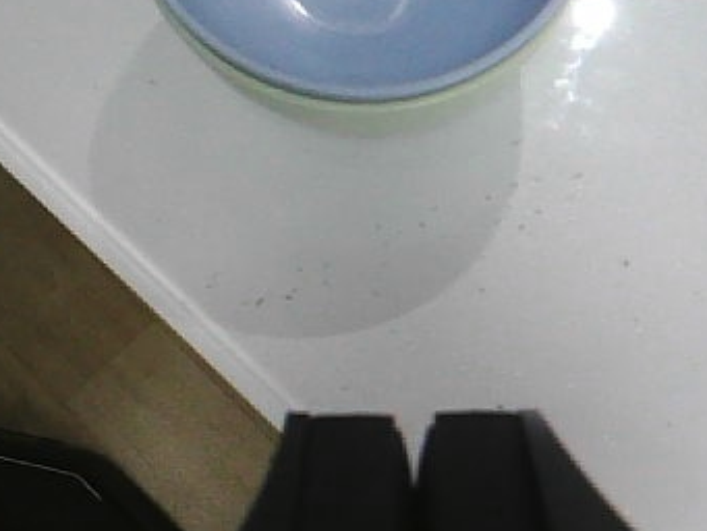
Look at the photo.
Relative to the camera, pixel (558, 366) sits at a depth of 31.2 cm.
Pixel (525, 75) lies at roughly 34.2 cm from the camera.
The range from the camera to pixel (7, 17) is 35.2 cm.
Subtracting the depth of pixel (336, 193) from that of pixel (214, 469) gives 81.1 cm.
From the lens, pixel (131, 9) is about 35.2 cm away.
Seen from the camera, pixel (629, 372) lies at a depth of 31.1 cm.
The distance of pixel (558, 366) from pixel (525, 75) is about 10.0 cm.
